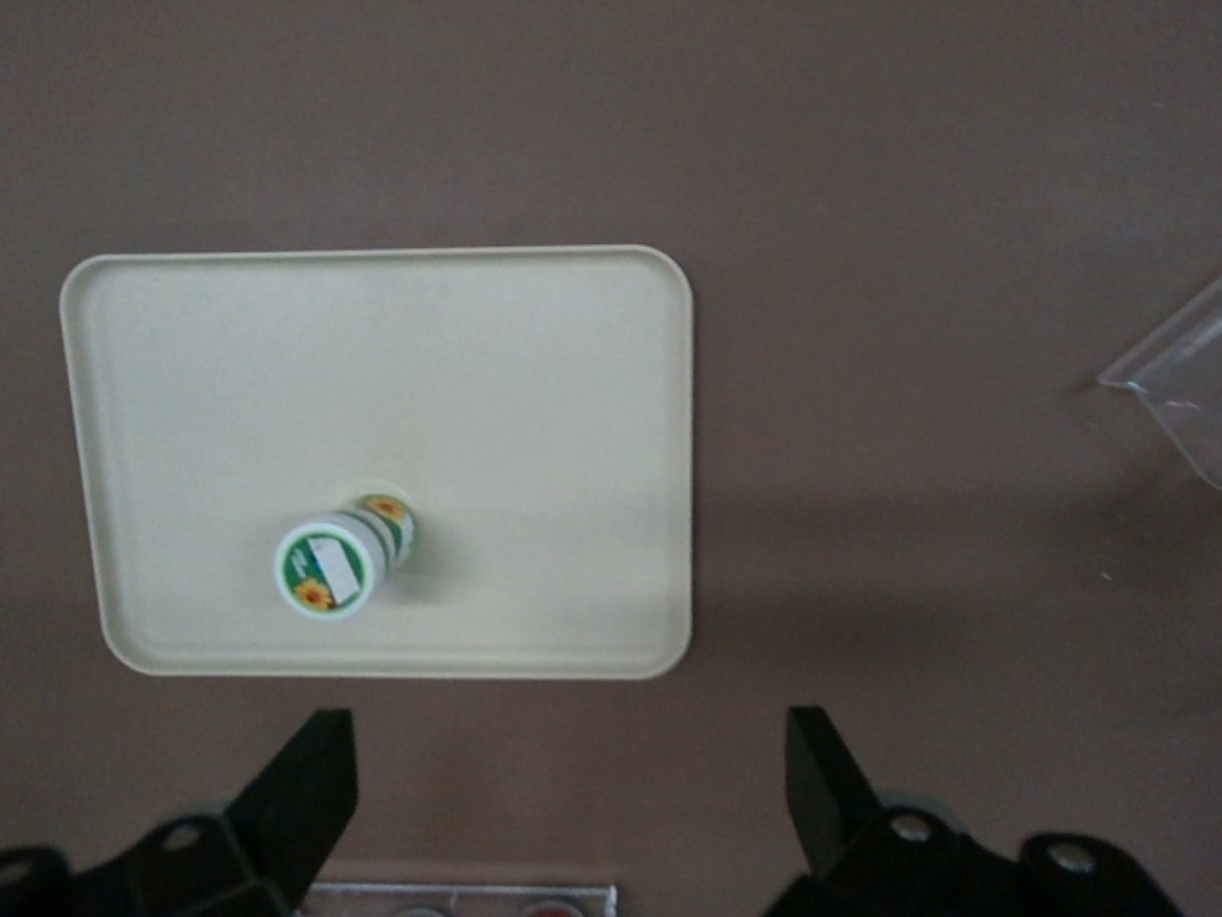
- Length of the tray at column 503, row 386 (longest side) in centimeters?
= 39
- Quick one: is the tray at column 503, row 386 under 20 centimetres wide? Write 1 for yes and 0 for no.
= 0
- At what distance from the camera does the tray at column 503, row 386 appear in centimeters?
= 45
